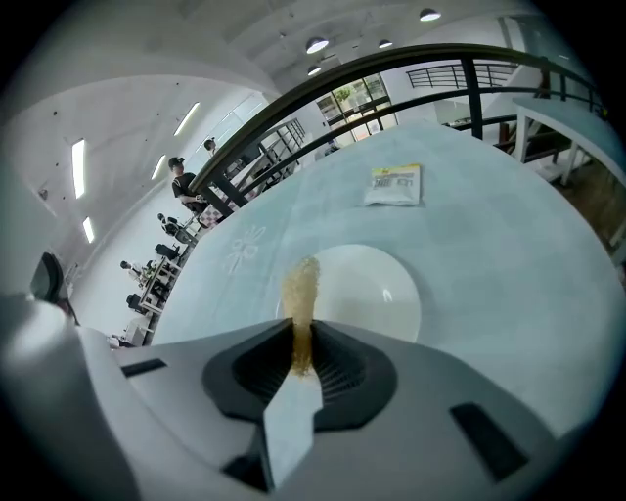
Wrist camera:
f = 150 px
**Question:** distance from camera to pixel column 364, row 274?
[a] 7.6 centimetres [b] 3.7 centimetres [c] 15.7 centimetres
**Answer:** [c] 15.7 centimetres

**Question:** distance from camera to pixel column 228, row 259?
[a] 125.4 centimetres [b] 37.8 centimetres [c] 68.8 centimetres
**Answer:** [b] 37.8 centimetres

**Question:** distance from camera to pixel column 202, row 329?
[a] 50.0 centimetres [b] 7.1 centimetres [c] 13.6 centimetres [d] 26.0 centimetres
**Answer:** [d] 26.0 centimetres

**Question:** distance from camera to pixel column 229, row 281?
[a] 56.3 centimetres [b] 102.2 centimetres [c] 185.5 centimetres [d] 31.0 centimetres
**Answer:** [d] 31.0 centimetres

**Question:** distance from camera to pixel column 367, row 226?
[a] 19.8 centimetres [b] 37.7 centimetres
**Answer:** [a] 19.8 centimetres

**Question:** distance from camera to pixel column 359, row 230?
[a] 20.2 centimetres [b] 14.3 centimetres
**Answer:** [a] 20.2 centimetres

**Question:** distance from pixel column 229, row 281 to pixel column 228, row 259?
[a] 17.2 centimetres [b] 8.9 centimetres
**Answer:** [b] 8.9 centimetres

**Question:** Distance of pixel column 302, row 302 from camera < 6 centimetres?
[a] Yes [b] No
**Answer:** [b] No

